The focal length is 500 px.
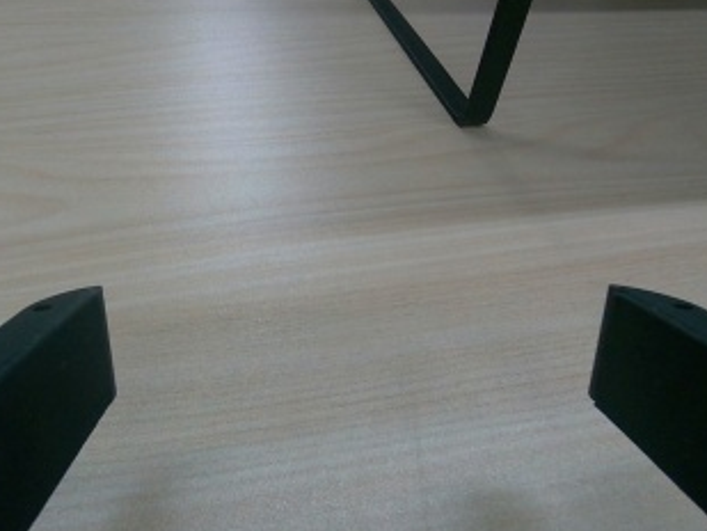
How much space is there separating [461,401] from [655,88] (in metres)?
0.23

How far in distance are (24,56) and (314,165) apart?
0.542 feet

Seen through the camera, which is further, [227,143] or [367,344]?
[227,143]

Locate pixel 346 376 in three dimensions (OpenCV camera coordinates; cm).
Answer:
(-0.2, 2.9, 13.1)

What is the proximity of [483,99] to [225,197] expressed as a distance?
118 millimetres

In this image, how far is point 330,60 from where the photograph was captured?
10.14 inches

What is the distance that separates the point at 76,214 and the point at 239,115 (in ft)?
0.27

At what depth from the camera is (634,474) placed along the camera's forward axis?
12.3 cm

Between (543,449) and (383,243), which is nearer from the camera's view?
(543,449)

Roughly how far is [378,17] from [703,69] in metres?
0.19

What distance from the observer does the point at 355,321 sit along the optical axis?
0.14m

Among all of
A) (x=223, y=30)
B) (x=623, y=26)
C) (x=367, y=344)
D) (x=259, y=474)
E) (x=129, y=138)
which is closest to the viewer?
(x=259, y=474)

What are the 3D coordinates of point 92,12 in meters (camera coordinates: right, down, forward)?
(-0.151, -0.147, 0.271)

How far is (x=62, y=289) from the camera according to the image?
0.14m

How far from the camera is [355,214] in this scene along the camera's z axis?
0.18m

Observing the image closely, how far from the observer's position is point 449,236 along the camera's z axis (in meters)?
0.17

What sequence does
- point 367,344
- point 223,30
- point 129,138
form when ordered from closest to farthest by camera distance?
point 367,344 → point 129,138 → point 223,30

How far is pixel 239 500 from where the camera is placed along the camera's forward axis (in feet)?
0.35

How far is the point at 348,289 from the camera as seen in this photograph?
15.2cm

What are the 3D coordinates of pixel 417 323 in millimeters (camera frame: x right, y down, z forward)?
(18, 17, 146)

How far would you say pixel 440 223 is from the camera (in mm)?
178

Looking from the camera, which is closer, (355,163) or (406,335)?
(406,335)

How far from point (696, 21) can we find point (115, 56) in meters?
0.37
